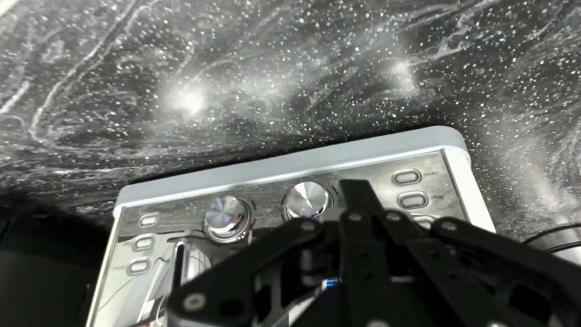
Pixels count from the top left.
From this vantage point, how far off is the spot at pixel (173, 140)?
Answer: 24.6 cm from the camera.
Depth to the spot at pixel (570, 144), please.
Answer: Looks like 26.2 cm.
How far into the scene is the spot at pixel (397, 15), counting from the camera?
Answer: 17.6 cm.
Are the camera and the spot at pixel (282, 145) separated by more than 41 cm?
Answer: No
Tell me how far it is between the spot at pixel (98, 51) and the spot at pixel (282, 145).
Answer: My estimate is 13.0 cm.
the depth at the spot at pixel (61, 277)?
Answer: 29.8 cm from the camera.
